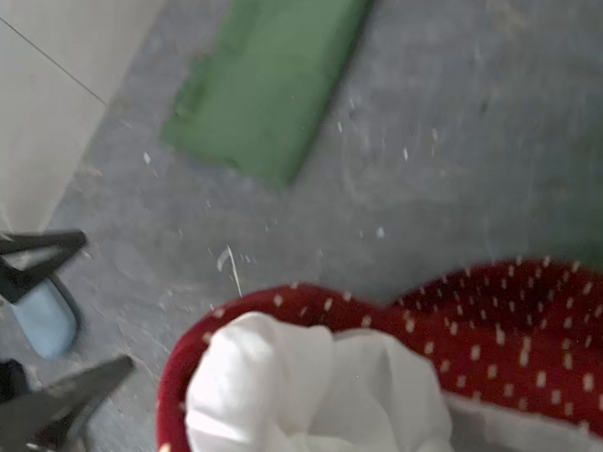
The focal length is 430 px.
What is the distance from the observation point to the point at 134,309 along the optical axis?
1.572 feet

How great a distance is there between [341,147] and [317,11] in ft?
0.510

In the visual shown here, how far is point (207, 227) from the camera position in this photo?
47.6 centimetres

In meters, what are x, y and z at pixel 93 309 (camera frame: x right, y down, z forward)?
(-0.266, 0.099, 0.507)

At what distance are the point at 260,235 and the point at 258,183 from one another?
5.7cm

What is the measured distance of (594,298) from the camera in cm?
27.6

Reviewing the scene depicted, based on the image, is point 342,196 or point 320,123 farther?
point 320,123

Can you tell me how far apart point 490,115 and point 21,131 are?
631 millimetres

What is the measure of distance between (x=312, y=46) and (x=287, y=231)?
18.3cm

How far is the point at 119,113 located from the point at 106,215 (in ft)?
0.512

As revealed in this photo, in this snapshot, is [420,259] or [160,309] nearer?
[420,259]

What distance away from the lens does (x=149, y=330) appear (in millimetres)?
458

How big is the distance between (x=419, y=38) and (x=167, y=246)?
32.5 cm

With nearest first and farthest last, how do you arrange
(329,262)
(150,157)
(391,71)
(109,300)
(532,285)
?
(532,285), (329,262), (391,71), (109,300), (150,157)

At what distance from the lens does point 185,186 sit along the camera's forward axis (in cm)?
51.3

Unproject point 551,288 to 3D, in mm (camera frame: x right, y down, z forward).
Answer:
(141, 35, 287)

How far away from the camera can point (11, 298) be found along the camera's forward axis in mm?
265

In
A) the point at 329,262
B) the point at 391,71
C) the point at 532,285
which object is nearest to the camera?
the point at 532,285

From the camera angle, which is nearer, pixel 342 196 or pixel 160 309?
pixel 342 196

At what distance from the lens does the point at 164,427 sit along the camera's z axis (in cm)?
8.4

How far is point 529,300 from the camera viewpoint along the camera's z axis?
0.946ft

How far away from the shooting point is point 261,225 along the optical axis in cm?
44.8

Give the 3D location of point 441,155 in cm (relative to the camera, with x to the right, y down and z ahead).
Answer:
(11.0, -5.3, 39.6)
